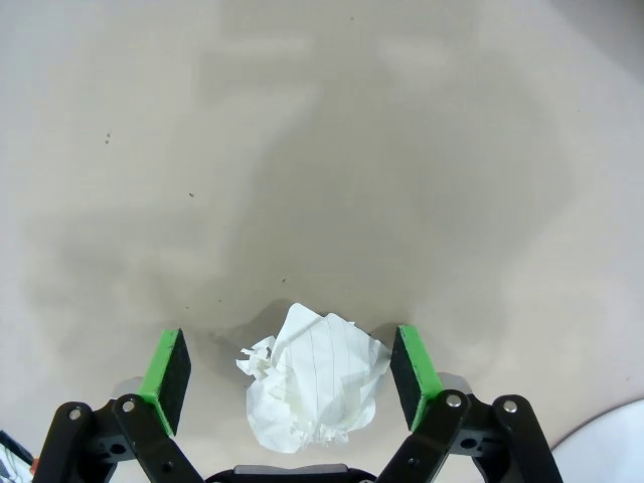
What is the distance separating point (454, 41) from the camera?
91 millimetres

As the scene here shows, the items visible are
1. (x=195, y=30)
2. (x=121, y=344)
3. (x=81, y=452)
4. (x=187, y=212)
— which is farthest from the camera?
(x=121, y=344)

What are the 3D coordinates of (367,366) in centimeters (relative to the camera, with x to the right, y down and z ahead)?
(1.8, 4.6, 13.8)

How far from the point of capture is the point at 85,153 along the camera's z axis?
0.358ft

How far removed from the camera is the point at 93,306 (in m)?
0.14

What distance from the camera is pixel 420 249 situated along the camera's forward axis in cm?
12.6

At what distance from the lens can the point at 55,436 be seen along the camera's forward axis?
68 mm

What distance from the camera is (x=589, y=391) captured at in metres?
0.17

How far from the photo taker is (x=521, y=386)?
0.539 feet

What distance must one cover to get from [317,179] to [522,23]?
85 millimetres

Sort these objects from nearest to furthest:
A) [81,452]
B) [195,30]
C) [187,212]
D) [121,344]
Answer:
[81,452]
[195,30]
[187,212]
[121,344]

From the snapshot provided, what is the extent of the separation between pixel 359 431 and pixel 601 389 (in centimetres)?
15.8

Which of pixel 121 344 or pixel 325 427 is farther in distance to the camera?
pixel 121 344

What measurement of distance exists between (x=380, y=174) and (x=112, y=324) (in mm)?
134

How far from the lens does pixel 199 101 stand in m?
0.10

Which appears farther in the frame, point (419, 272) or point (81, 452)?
point (419, 272)

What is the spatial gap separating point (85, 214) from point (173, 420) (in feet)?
0.27

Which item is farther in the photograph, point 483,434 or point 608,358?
point 608,358

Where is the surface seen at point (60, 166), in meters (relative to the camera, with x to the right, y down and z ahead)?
(-0.099, -0.032, 0.111)

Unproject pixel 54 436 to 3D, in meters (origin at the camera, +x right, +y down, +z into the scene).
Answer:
(-0.070, 0.049, 0.068)

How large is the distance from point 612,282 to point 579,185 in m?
0.06

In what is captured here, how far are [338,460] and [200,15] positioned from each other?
0.754 feet

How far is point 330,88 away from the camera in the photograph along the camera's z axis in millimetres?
100
